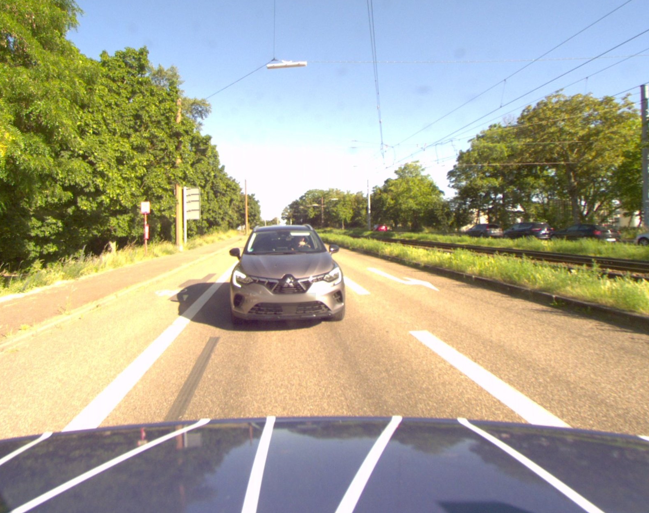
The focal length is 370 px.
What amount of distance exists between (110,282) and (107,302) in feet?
12.3

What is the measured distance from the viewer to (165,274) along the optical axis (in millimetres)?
12811

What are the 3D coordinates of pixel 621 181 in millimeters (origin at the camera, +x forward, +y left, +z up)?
(39110, -27297, 7173)

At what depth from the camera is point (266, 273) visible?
5603 millimetres

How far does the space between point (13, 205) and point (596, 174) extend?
153 feet

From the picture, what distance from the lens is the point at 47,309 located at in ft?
23.9

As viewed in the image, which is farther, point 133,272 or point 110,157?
point 133,272

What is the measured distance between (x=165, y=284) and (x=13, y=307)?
425 centimetres

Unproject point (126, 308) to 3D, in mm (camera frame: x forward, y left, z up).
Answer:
(7877, 4492, -1183)

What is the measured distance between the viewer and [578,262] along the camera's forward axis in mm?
16174

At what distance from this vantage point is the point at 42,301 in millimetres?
8159

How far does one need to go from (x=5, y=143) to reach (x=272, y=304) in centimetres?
471

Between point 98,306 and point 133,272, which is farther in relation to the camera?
point 133,272

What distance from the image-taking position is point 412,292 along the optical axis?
31.2 feet

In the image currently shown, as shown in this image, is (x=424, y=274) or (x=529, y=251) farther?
(x=529, y=251)

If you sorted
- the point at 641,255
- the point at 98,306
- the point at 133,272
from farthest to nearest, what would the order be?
1. the point at 641,255
2. the point at 133,272
3. the point at 98,306

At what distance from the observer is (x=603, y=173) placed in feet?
134

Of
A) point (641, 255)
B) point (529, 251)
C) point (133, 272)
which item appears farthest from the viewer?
point (529, 251)

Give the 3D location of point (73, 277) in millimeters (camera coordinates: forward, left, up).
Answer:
(11062, 8164, -691)

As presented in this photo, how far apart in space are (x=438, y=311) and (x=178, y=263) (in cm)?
1316

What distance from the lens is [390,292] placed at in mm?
9415

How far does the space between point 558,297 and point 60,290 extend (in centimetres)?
1182

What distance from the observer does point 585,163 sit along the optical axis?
114ft
